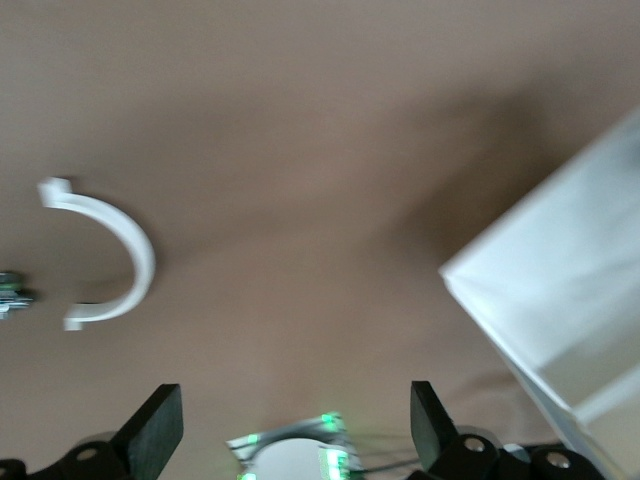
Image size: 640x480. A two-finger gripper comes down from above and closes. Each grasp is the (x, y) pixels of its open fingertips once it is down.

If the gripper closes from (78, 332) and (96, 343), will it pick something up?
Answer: No

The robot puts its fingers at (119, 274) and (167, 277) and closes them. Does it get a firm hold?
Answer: Yes

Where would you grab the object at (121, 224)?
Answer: [[130, 260], [161, 262]]

